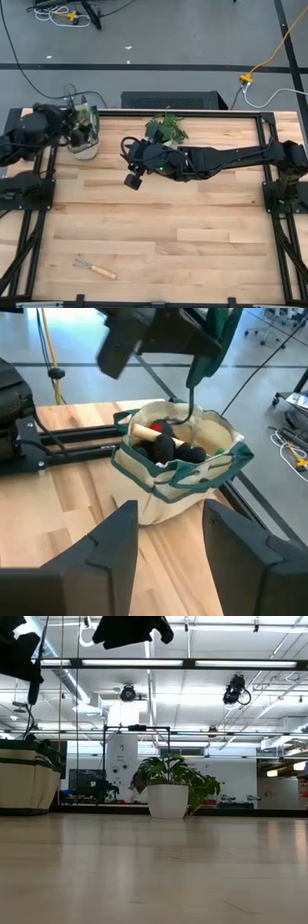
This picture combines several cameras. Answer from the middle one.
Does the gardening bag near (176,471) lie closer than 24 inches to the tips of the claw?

Yes.

